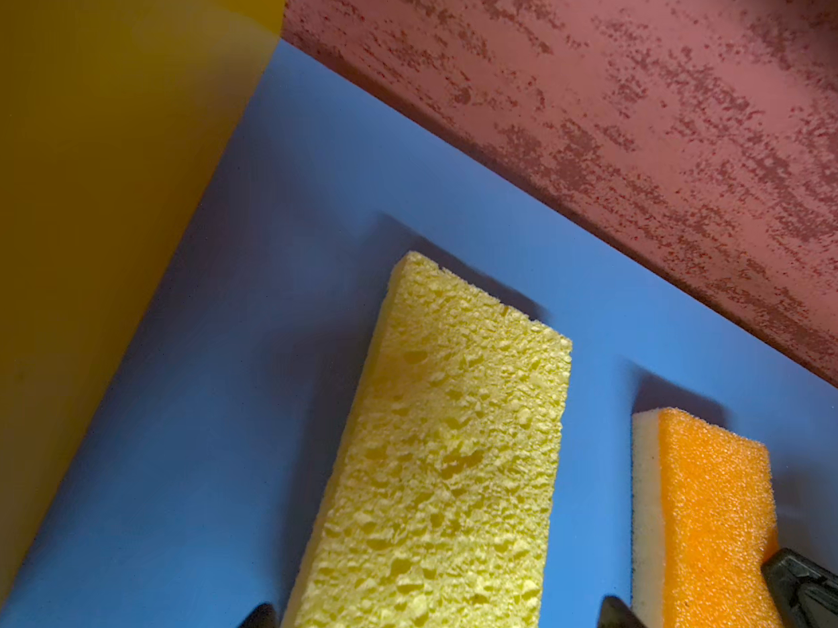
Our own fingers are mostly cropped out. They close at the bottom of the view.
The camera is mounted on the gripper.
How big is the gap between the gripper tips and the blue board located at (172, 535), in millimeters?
76
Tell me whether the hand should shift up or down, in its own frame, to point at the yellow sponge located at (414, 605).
down
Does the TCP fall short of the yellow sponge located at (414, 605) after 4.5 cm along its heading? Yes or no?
No.
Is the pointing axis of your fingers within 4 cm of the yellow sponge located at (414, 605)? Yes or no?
Yes.
